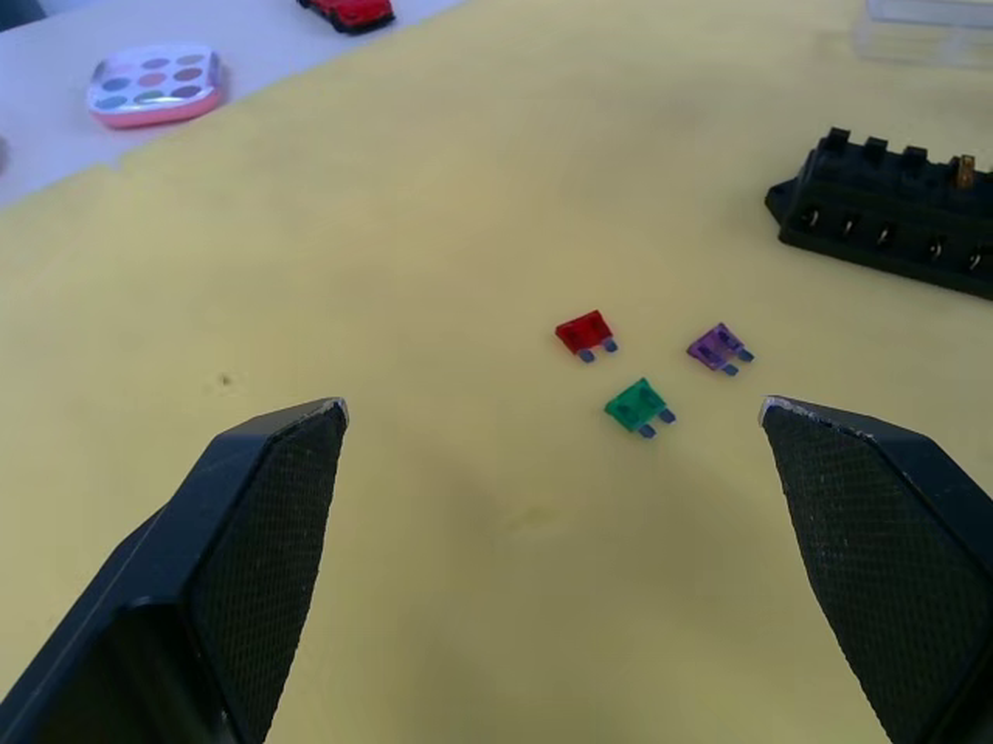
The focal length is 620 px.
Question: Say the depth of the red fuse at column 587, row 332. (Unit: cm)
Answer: ~23.0 centimeters

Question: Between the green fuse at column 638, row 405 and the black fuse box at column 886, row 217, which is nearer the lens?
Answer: the green fuse

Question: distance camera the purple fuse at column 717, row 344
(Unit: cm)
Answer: ~22.5 centimeters

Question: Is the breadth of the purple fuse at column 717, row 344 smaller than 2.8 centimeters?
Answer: yes

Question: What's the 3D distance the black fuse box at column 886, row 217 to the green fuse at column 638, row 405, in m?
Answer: ~0.134 meters

